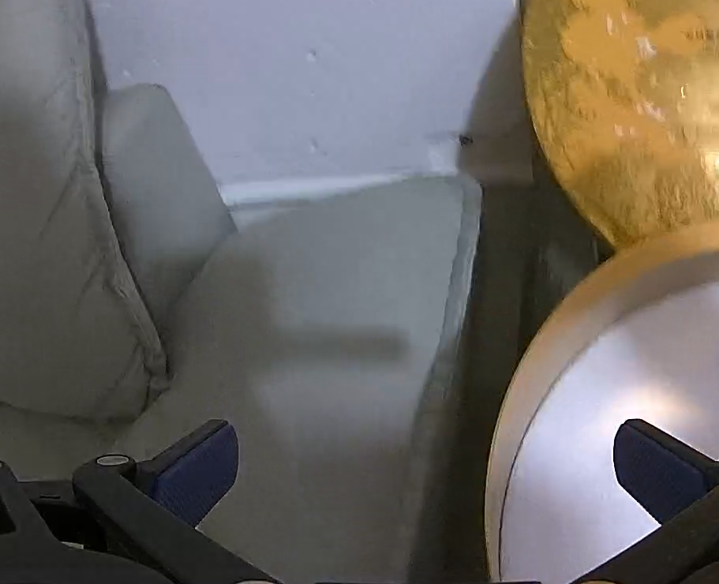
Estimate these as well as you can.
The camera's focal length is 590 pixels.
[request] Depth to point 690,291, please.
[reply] Maybe 0.355 m.
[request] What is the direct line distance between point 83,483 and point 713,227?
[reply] Looks like 0.363 m.
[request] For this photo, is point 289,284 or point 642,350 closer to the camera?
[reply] Point 642,350 is nearer.
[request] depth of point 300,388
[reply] Approximately 0.402 m.
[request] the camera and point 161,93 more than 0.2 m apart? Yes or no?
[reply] yes
